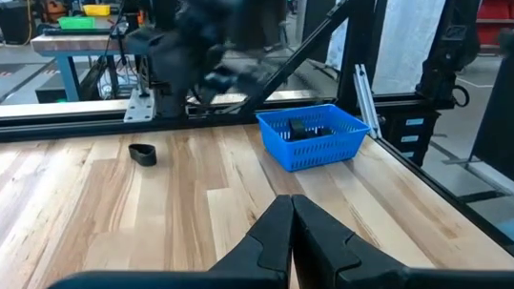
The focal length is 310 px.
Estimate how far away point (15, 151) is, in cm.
49.6
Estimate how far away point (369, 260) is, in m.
0.061
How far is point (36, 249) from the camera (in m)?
0.324
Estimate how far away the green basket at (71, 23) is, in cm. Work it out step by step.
Actual span ~ 16.8 cm
Edges: (58, 22), (94, 22)
Apparent span = 94 - 58 = 36 px
Depth = focal length * actual span / apparent span = 310 * 16.8 / 36 = 144.7 cm
